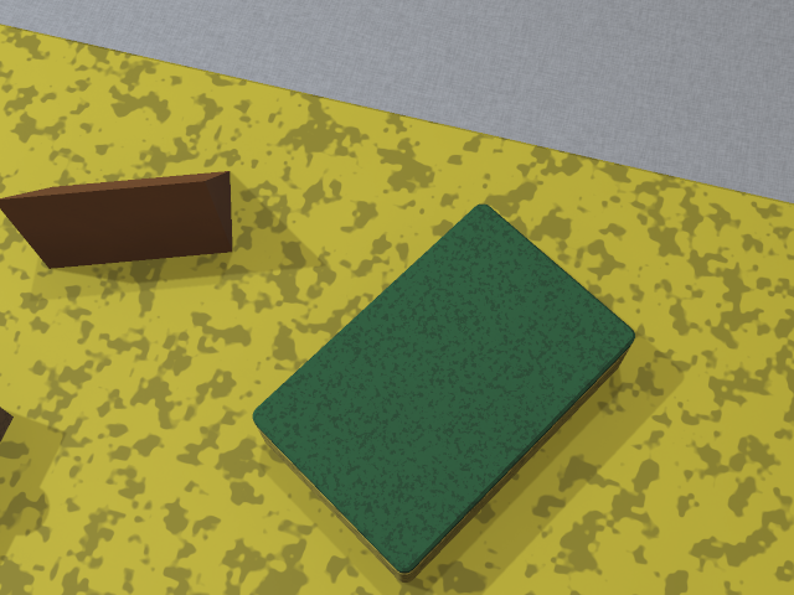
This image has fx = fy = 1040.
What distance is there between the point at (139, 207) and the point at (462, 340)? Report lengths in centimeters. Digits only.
11.6

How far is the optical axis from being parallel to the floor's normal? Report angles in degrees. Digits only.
22

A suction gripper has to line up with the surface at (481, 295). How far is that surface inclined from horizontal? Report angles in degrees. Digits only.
0

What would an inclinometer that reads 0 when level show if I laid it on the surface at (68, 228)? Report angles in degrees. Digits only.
90

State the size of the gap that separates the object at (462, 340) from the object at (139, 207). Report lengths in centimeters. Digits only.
6.0

